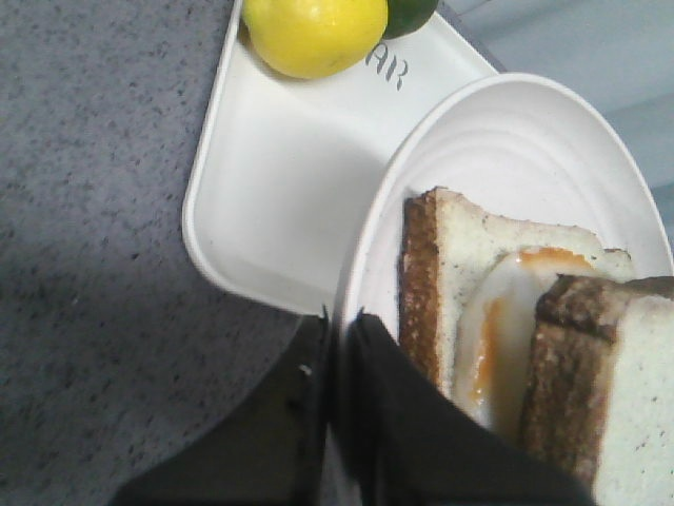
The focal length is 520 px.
Any plate in view? (yes/no) Yes
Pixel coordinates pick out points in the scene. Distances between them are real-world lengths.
How far does the spot at pixel (147,35) sit from the spot at pixel (194,105)? No need to be exact. Reply in plain English. As the crow flies, the spot at pixel (194,105) to the spot at pixel (147,35) is 4 cm.
Depth-wise, the sandwich near (506,328) or the spot at pixel (497,192): which comes first? Reply in plain English. If it isn't there, say 'unknown'. In the depth comparison of the sandwich near (506,328) and the spot at pixel (497,192), the closer one is the sandwich near (506,328).
